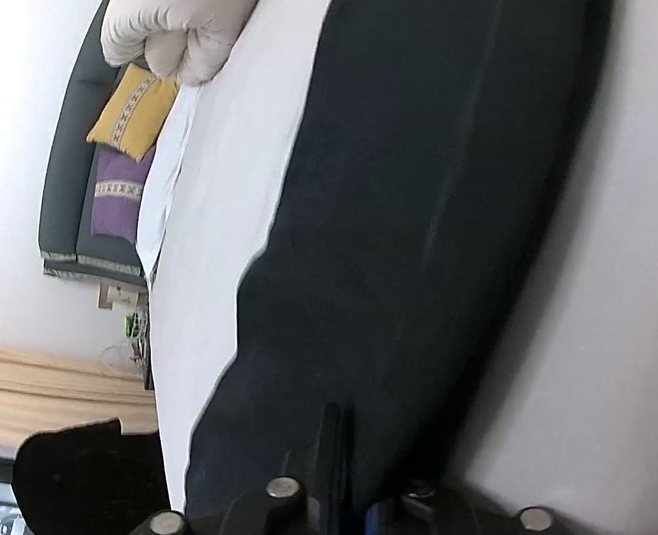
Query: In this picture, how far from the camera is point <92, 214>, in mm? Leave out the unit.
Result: 1739
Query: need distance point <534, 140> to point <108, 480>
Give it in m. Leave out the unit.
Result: 1.85
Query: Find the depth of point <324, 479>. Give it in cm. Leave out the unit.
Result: 8
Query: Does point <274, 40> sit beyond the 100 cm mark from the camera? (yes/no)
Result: no
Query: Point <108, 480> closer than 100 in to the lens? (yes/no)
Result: yes
